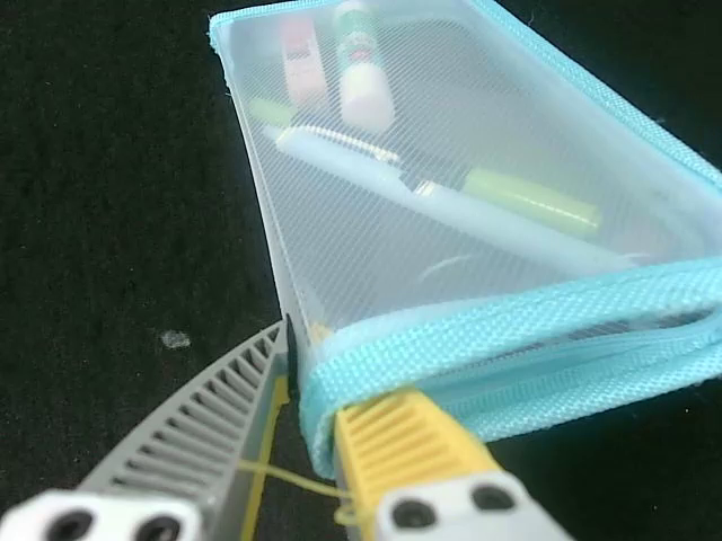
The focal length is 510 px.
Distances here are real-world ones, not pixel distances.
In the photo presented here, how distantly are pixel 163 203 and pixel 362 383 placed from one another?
221mm

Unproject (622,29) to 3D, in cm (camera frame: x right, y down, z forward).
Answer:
(14.9, -13.9, 29.1)

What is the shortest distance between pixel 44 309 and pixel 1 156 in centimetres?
10.5

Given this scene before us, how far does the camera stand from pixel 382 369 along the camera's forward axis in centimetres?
11.0

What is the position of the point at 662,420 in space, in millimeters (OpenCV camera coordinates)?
(138, 68, 234)

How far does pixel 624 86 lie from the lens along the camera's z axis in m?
0.28

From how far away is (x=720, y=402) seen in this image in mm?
233

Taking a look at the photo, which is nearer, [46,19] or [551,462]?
[551,462]

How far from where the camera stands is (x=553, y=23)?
0.30m

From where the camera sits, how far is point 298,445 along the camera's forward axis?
0.819 feet

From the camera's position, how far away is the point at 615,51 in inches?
11.33

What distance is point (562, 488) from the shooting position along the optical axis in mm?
231

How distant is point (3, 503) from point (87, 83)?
0.796 ft

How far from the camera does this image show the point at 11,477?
25.6 cm

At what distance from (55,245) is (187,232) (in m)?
0.08

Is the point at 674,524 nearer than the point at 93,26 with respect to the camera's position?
Yes

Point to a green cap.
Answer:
(363, 67)

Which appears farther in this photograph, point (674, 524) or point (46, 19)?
point (46, 19)
